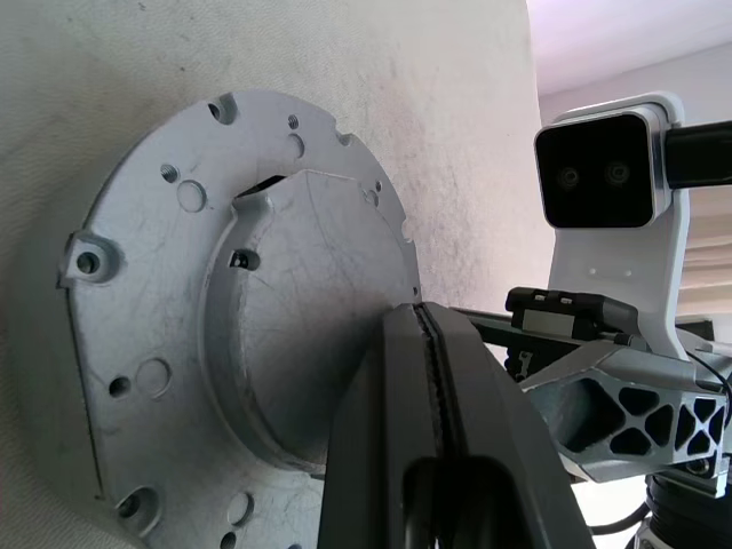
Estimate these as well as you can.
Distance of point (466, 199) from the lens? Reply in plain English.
Depth: 30.8 cm.
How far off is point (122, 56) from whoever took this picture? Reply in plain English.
Approximately 10.5 cm.
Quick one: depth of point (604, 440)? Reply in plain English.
It's roughly 9.5 cm from the lens.
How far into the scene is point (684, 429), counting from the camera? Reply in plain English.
It's roughly 11.0 cm from the lens.
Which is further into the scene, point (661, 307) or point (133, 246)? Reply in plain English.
That's point (661, 307).
